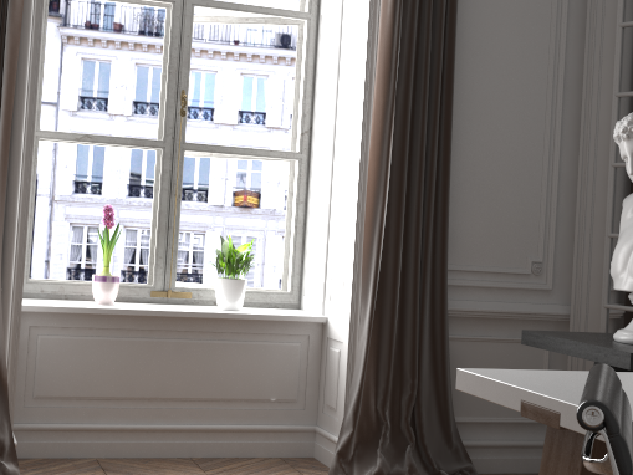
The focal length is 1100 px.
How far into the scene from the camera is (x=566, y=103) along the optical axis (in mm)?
5451

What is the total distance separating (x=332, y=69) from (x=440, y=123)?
26.8 inches

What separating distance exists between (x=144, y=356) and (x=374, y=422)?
111 centimetres

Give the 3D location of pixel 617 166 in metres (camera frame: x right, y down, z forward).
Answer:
(1.41, -0.34, 5.20)

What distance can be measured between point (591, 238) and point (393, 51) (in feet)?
4.34

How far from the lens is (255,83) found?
851cm

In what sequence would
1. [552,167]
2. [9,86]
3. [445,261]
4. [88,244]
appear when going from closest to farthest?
[9,86]
[445,261]
[552,167]
[88,244]

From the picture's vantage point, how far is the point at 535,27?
5.38m

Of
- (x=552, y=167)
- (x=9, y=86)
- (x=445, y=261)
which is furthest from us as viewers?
(x=552, y=167)

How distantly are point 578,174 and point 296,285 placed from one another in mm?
1522

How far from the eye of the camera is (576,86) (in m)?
5.47

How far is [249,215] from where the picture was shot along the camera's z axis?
8513mm

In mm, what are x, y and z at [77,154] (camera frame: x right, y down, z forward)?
(-1784, -619, 8151)

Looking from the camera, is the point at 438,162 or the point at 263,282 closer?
the point at 438,162

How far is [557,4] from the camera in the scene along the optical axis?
5420mm

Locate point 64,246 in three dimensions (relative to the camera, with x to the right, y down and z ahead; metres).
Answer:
(-1.88, 0.07, 8.14)

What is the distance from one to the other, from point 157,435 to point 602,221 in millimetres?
2332

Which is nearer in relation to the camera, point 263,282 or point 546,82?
point 546,82

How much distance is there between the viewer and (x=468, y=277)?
5.30m

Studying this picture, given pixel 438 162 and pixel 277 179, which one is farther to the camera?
pixel 277 179

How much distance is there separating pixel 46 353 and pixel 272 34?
421 centimetres

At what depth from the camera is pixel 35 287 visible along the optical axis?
17.3ft

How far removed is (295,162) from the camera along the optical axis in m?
5.84
